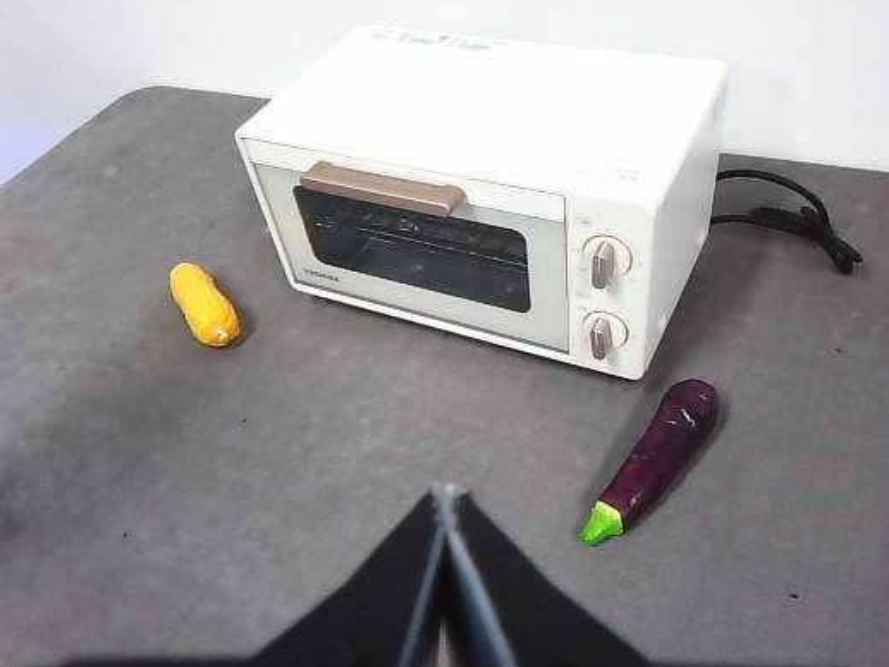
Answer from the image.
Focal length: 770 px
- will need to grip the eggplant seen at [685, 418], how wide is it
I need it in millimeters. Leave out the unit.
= 36
